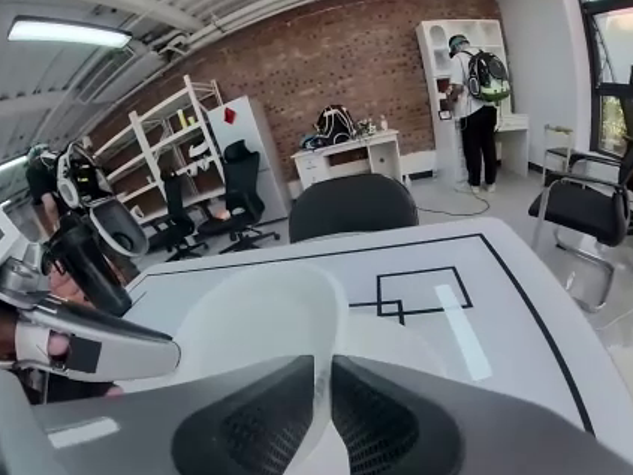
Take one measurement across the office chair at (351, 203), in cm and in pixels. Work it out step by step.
Actual span ≈ 40.3 cm
Edge pixels: (290, 212), (410, 196)
Span in the image = sqrt((410 - 290)^2 + (212 - 196)^2) = 121 px
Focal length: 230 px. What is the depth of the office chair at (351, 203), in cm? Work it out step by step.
Depth = focal length * actual span / span in the image = 230 * 40.3 / 121 = 76.6 cm
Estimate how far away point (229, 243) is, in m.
2.59
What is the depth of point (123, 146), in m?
2.68
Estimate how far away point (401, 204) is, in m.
0.65
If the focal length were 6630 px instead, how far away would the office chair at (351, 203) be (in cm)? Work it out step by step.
Depth = focal length * actual span / span in the image = 6630 * 40.3 / 121 = 2208.2 cm
